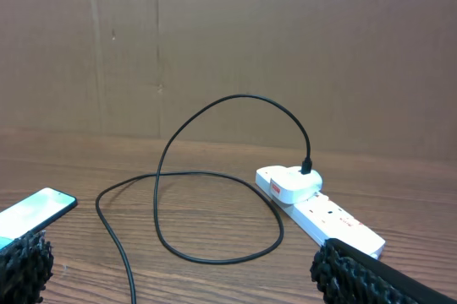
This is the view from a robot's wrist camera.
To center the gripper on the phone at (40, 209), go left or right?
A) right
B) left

B

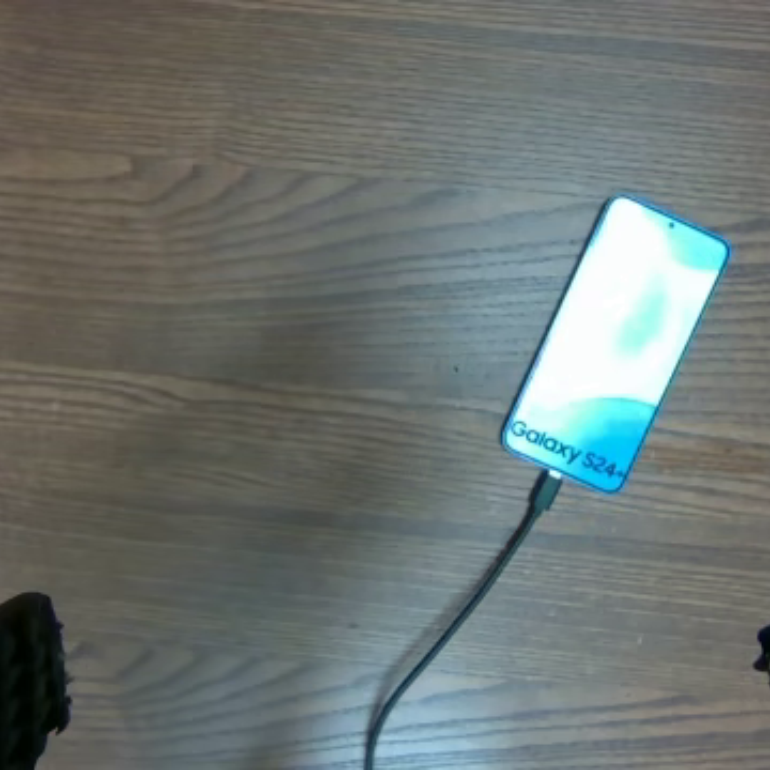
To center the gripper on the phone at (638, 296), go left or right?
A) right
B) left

A

